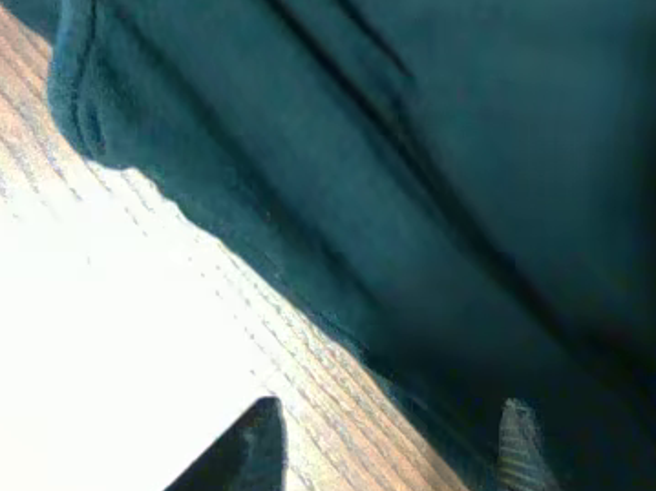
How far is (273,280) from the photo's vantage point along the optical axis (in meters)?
0.158

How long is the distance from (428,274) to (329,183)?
0.116 feet

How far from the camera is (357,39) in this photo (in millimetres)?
160

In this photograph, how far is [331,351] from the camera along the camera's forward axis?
0.157 m

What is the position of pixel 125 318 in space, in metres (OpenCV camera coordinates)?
(-0.052, 0.019, 0.160)

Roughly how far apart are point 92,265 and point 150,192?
0.024m

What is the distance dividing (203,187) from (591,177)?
0.104 meters

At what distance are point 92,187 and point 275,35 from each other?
0.205ft

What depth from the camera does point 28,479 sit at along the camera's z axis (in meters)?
0.159

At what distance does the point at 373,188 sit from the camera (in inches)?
6.13

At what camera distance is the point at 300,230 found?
15.7cm

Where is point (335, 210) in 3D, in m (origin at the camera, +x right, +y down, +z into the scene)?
(0.002, -0.009, 0.156)

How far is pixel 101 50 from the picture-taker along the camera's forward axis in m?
0.153

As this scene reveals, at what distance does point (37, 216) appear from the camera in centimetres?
16.3

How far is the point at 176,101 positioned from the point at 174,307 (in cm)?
5.3

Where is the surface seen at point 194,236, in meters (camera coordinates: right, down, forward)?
(-0.034, -0.003, 0.161)

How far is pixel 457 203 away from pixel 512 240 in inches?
0.70

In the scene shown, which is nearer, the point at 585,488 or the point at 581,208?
the point at 585,488

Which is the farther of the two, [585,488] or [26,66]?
[26,66]

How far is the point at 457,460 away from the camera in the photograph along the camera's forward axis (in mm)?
153

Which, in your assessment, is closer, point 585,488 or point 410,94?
point 585,488
